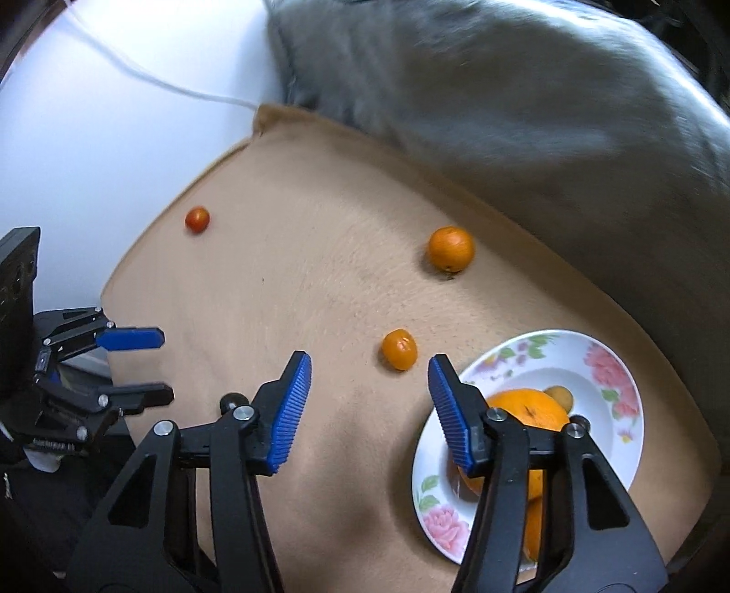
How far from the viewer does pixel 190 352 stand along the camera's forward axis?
236 millimetres

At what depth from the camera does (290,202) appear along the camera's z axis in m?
0.29

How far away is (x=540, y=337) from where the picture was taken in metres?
0.16

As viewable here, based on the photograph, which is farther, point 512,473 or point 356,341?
point 356,341

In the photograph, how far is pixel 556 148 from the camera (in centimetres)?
12.1

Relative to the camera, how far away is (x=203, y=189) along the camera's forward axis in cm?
33.4

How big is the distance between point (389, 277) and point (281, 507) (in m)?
0.21

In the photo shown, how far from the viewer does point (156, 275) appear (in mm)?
288

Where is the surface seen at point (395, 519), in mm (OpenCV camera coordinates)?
(20, 166, 149)

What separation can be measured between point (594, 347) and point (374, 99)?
0.28 metres

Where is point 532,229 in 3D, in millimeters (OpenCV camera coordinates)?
(129, -46, 188)

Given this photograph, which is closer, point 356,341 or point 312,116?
point 356,341

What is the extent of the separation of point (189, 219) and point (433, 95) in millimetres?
296

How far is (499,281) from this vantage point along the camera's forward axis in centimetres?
20.7

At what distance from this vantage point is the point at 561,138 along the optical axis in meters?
0.12

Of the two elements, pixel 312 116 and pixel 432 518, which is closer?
pixel 432 518

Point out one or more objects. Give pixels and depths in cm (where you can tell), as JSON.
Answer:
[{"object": "small kumquat-like orange fruit", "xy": [399, 349], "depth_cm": 18.6}, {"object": "flowered plate", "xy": [616, 379]}]

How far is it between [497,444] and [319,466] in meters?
0.16
